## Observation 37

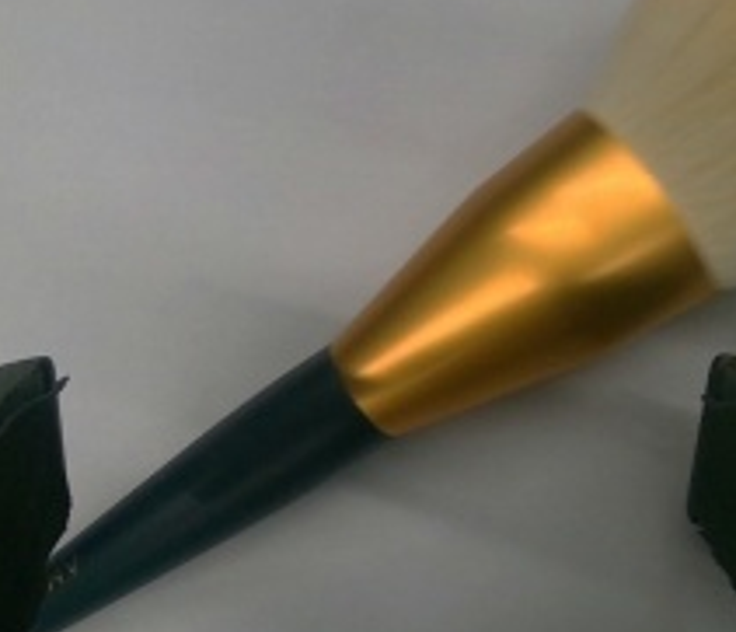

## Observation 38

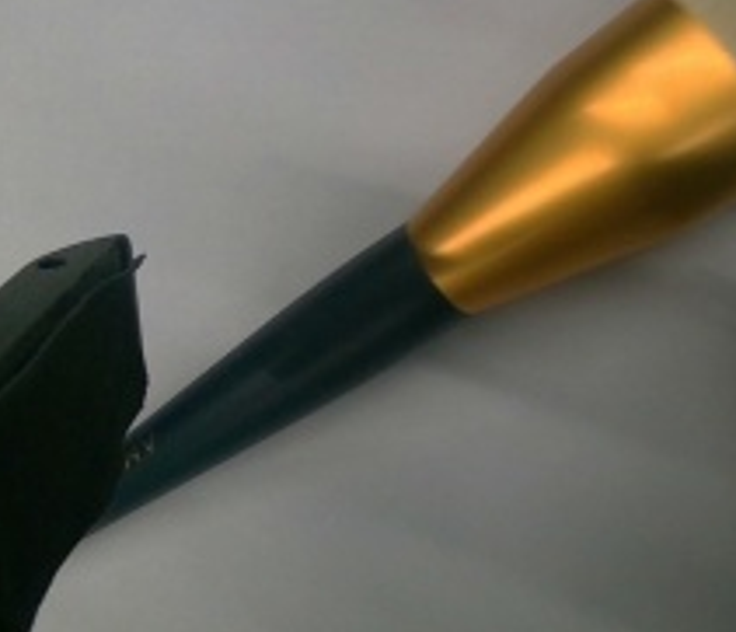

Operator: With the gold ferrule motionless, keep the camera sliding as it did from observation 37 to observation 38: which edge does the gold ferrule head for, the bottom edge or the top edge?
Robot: The top edge
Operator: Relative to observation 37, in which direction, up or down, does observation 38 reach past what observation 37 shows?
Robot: Down
